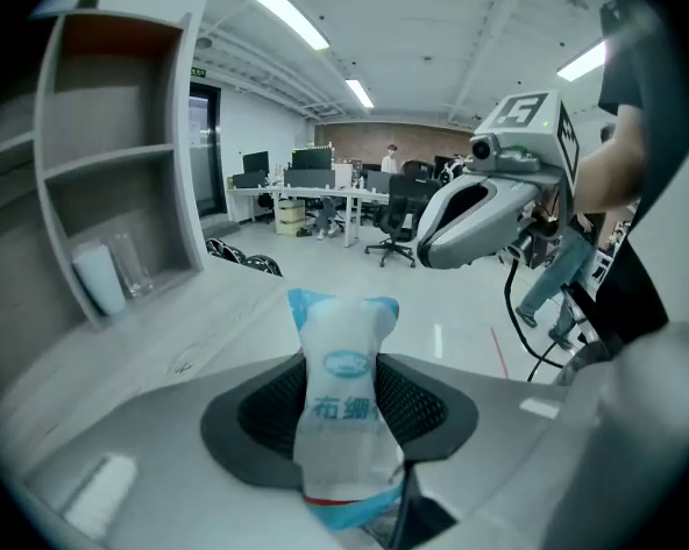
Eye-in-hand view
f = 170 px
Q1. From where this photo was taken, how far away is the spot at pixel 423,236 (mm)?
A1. about 129 mm

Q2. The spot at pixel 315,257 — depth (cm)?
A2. about 212.3 cm

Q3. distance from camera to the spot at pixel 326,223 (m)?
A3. about 2.805 m

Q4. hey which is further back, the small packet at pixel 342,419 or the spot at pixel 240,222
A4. the spot at pixel 240,222

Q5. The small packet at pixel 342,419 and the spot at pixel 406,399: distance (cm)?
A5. about 3.1 cm

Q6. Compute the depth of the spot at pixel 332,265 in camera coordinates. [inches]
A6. about 77.5 in

